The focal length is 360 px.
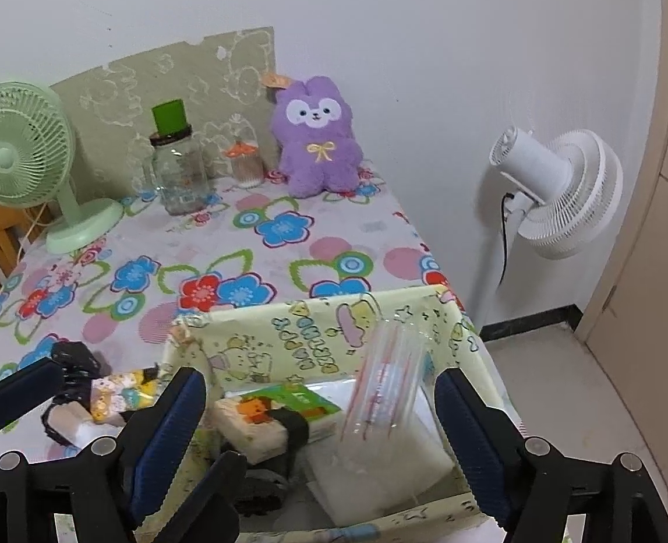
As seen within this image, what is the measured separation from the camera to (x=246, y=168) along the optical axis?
594 mm

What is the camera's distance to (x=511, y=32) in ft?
1.86

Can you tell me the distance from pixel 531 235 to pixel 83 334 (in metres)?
0.77

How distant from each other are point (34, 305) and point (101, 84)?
42.0cm

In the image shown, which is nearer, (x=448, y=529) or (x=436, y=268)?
(x=448, y=529)

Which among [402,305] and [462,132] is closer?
[402,305]

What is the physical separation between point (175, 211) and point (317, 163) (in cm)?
24.7

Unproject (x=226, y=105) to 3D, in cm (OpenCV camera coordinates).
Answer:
(-19.7, -30.8, 59.3)

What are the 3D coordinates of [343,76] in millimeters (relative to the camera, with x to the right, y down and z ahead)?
(21, -364, 600)

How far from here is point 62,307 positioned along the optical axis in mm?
390

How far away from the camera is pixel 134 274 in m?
0.44

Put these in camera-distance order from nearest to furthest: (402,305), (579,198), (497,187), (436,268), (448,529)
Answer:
(448,529), (402,305), (436,268), (579,198), (497,187)

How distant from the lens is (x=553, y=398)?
1.01m

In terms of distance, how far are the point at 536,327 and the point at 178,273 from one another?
4.233ft

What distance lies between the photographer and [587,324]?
1.12 meters

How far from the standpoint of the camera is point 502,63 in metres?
0.61

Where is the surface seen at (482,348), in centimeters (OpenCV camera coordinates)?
(9.3, 4.8, 20.7)

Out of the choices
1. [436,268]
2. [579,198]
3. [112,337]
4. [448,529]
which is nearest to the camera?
[448,529]

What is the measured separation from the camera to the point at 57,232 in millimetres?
517

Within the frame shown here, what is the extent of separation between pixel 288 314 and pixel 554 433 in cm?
111.5

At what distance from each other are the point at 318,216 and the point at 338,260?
0.11 metres

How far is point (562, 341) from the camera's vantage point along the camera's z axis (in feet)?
3.89

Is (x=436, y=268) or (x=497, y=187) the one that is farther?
(x=497, y=187)
